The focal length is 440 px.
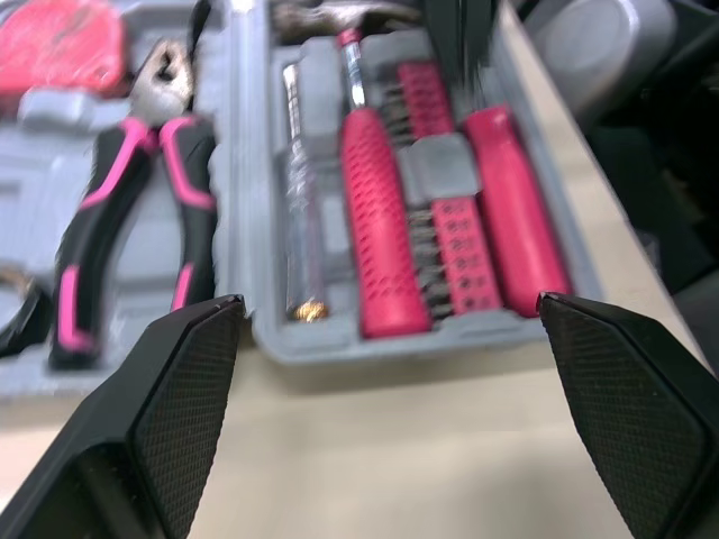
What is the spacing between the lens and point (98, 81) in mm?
197

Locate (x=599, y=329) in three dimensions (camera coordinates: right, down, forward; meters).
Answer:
(0.043, 0.011, 0.078)

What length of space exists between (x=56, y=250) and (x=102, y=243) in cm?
2.2

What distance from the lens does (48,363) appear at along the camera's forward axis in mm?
139

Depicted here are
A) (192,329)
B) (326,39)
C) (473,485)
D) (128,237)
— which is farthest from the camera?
(326,39)

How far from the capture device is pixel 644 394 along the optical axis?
0.216ft

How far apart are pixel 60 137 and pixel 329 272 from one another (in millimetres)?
135

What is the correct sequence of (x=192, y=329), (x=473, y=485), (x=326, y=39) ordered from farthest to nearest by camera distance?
(x=326, y=39) > (x=473, y=485) > (x=192, y=329)

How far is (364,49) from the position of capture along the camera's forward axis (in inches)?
8.20

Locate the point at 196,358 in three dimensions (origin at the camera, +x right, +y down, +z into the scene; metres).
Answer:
(-0.027, 0.015, 0.073)

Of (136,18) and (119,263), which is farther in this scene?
(136,18)

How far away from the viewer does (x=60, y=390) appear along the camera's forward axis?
13.8cm

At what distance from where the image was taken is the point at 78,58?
0.201 m

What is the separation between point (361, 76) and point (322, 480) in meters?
0.166

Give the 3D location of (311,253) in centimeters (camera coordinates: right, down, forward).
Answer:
(-1.8, -0.6, 16.1)

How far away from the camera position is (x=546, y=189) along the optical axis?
0.172m

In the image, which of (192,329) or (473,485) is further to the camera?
(473,485)

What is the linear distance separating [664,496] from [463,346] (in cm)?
8.0

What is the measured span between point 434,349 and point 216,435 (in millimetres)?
76

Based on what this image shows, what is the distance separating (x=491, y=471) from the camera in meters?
0.139

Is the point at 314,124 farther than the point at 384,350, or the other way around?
the point at 314,124

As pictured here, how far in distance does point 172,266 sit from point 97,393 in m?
0.107

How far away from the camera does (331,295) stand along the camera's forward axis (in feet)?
0.513
